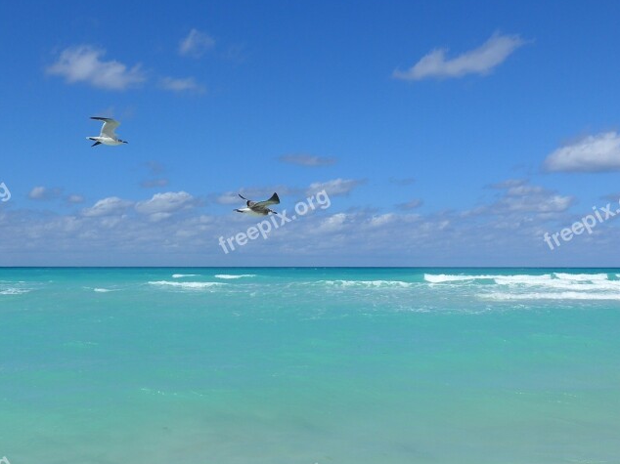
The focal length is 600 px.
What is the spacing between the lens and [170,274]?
258 feet

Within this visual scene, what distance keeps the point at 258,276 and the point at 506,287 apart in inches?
1128

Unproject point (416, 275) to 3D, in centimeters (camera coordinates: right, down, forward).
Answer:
(1169, 488, 6677)

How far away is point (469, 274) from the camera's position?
7095cm

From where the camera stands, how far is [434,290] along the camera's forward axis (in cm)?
3596

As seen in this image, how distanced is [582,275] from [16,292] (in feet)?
178

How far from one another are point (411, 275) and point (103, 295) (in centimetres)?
4276

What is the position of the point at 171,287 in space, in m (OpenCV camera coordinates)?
(-9.28, 3.75, 40.18)

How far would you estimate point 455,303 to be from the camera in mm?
26701

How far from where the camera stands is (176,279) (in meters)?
54.6

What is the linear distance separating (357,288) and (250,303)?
1340 centimetres

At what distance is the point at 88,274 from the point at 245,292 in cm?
4688

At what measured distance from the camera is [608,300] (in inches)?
1183

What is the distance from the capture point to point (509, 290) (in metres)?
36.1

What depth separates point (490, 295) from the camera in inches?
1237

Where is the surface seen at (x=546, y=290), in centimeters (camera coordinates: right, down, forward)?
(1432, 358, 3692)

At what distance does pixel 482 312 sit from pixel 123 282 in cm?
3270

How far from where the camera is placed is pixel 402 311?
2316cm
